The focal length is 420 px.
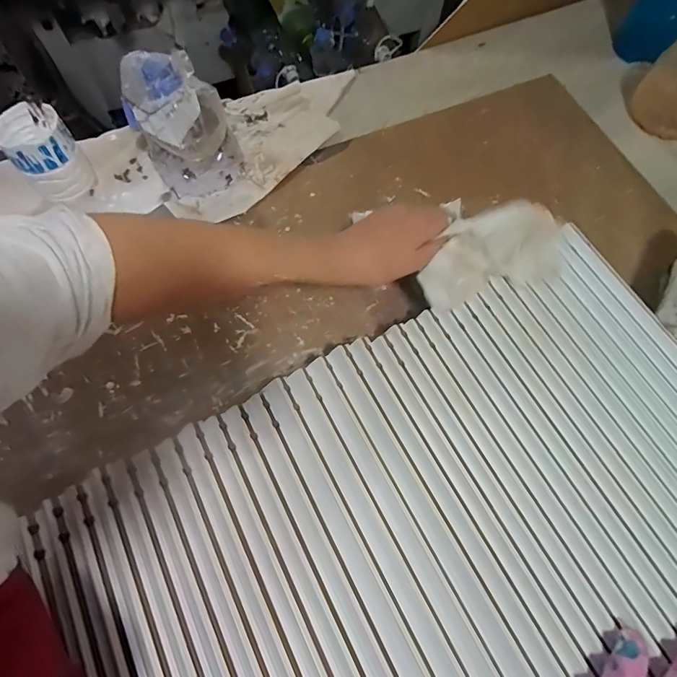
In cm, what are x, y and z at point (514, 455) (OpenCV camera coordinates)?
(17.0, 11.2, 39.9)

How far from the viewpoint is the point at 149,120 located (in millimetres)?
417

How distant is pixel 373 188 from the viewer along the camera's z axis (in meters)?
0.509

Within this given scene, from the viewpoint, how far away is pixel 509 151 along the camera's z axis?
0.541m

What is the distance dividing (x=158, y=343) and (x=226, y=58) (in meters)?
1.313

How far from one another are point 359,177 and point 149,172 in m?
0.259

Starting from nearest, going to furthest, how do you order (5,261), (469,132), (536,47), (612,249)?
(5,261) < (612,249) < (469,132) < (536,47)

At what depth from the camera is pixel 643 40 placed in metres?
0.587

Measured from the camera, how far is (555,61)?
1.970 feet

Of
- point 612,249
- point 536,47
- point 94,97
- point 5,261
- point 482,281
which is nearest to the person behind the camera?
point 5,261

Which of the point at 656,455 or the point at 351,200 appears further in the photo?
the point at 351,200

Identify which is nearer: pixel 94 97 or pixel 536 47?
pixel 536 47

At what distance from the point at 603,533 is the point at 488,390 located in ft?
0.504

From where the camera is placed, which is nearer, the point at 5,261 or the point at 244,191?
the point at 5,261

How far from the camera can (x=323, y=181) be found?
20.13 inches

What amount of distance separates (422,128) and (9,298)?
50.5 centimetres

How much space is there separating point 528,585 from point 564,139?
53.3cm

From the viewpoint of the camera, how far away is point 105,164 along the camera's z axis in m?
0.496

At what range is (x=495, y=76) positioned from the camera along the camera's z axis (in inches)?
23.14

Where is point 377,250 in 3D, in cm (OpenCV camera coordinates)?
(3.3, -7.5, 35.3)

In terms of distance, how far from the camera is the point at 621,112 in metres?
0.578

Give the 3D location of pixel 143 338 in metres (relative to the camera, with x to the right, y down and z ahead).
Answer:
(-0.200, 0.000, 0.425)

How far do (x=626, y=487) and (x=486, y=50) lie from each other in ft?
1.990
